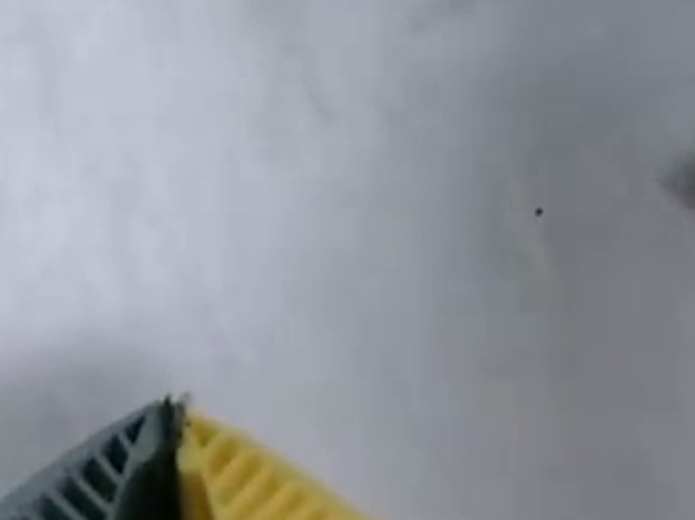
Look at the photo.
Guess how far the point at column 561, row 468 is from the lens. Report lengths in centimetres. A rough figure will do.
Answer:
Approximately 14 cm.
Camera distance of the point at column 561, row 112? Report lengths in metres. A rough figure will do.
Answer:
Approximately 0.15 m.
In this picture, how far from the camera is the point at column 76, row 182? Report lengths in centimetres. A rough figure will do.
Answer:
Approximately 15 cm.
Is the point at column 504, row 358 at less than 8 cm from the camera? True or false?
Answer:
False.
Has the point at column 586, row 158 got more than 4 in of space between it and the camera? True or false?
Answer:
True.
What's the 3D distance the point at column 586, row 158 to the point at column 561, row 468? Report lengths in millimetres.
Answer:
Approximately 47 mm.
